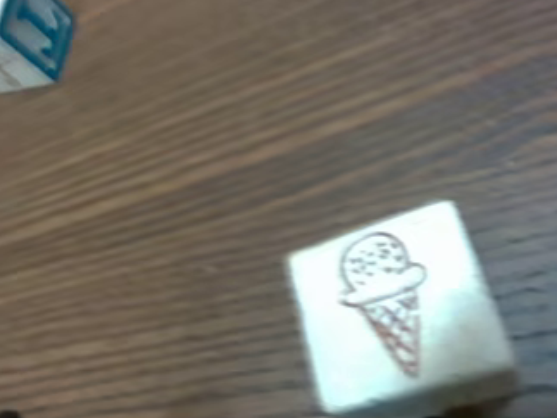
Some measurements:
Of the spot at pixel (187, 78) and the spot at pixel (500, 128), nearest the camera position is the spot at pixel (500, 128).
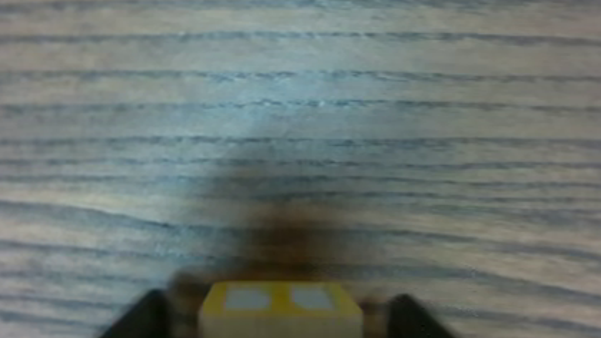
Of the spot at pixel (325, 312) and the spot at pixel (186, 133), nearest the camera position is the spot at pixel (325, 312).
